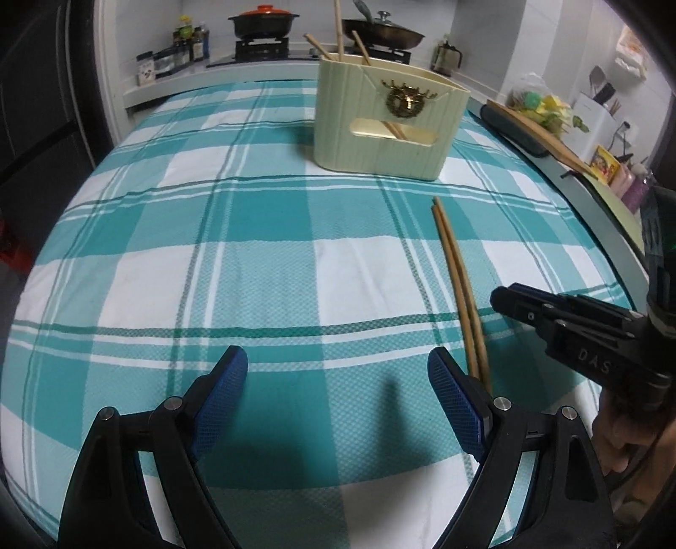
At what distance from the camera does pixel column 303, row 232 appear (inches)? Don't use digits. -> eight inches
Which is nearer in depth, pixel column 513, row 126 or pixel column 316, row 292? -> pixel column 316, row 292
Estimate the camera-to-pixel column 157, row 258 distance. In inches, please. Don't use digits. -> seven inches
